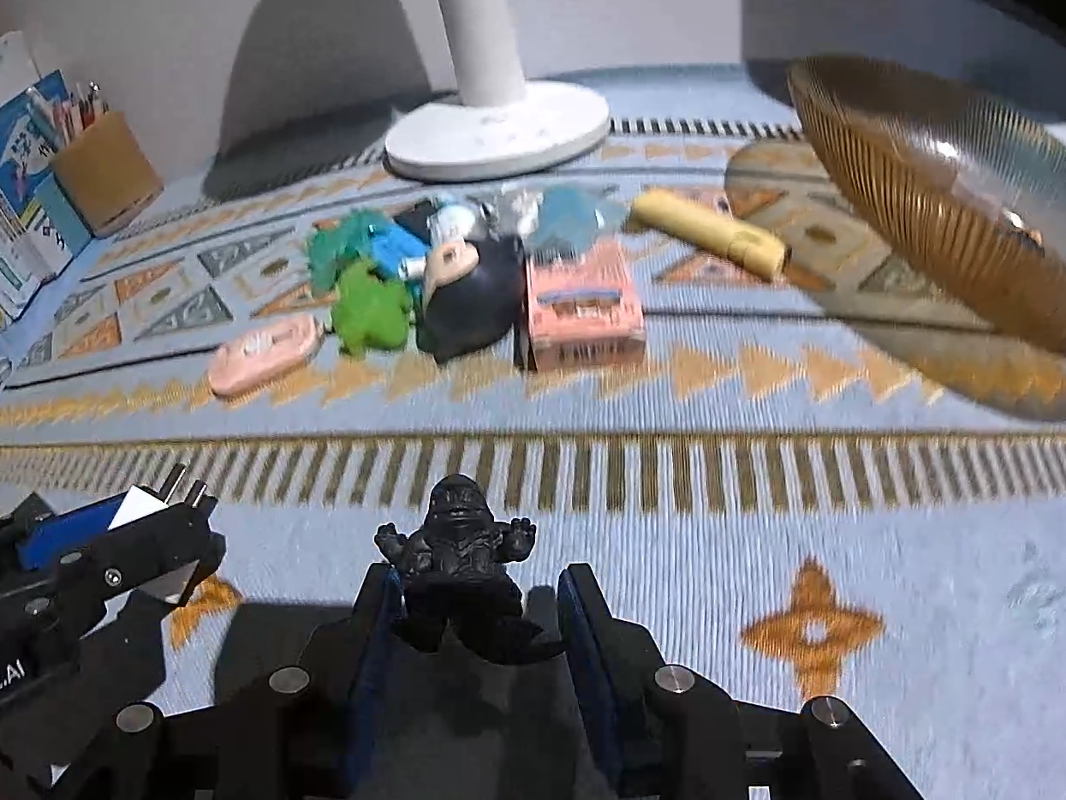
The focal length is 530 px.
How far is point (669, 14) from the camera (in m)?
0.296
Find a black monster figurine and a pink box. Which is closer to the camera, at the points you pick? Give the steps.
Black monster figurine: pixel (461, 565), depth ≈ 11.6 cm
Pink box: pixel (585, 308), depth ≈ 17.8 cm
Depths: 11.6 < 17.8
Closer to the camera: black monster figurine
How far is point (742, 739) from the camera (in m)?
0.057
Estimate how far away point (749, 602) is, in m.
0.128
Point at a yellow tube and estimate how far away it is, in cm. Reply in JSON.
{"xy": [713, 233], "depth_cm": 20.8}
